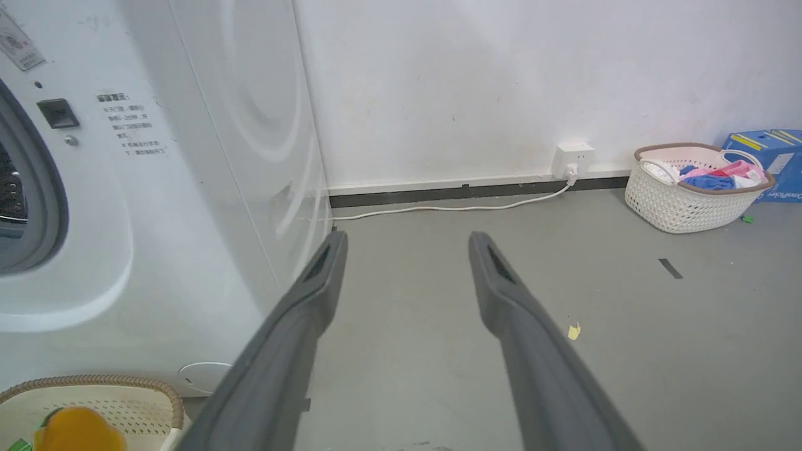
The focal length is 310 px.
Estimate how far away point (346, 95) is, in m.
0.74
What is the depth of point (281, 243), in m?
0.45
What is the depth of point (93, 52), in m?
0.20
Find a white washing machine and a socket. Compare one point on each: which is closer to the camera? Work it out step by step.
White washing machine: at (165, 212), depth ≈ 27.4 cm
Socket: at (574, 152), depth ≈ 85.9 cm
Compare the depths: 27.4 < 85.9
Answer: white washing machine
